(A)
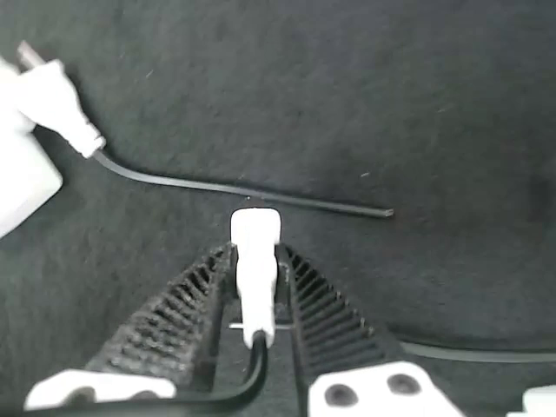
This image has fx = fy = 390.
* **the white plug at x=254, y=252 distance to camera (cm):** 12.7
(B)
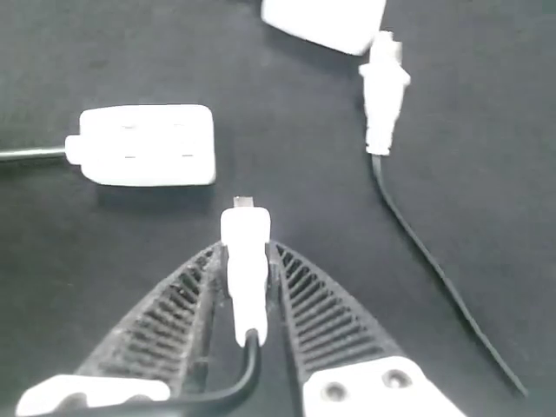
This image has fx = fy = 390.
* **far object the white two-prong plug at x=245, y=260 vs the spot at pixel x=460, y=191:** spot at pixel x=460, y=191
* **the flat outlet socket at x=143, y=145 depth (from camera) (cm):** 15.4
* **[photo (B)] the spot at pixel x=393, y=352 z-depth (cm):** 8.4
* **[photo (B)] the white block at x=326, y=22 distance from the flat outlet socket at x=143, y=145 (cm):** 9.7
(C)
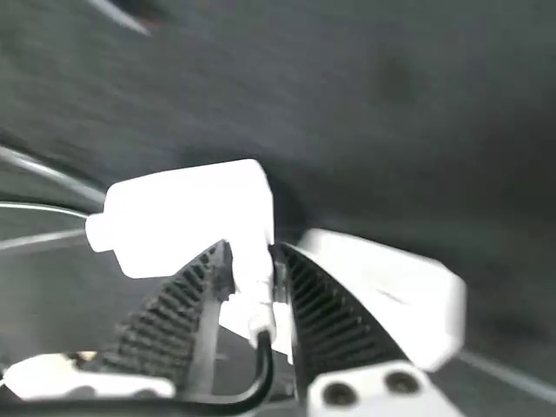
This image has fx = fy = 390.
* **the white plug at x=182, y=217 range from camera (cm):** 13.5
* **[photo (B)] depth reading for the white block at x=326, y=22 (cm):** 17.8
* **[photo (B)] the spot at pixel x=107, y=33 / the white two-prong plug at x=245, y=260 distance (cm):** 12.9
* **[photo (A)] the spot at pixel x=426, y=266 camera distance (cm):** 16.4
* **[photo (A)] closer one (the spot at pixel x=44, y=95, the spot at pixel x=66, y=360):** spot at pixel x=44, y=95
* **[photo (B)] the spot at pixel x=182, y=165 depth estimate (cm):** 15.6
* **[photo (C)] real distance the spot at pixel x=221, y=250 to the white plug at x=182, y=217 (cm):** 2.2
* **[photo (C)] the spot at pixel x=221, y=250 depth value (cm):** 12.3
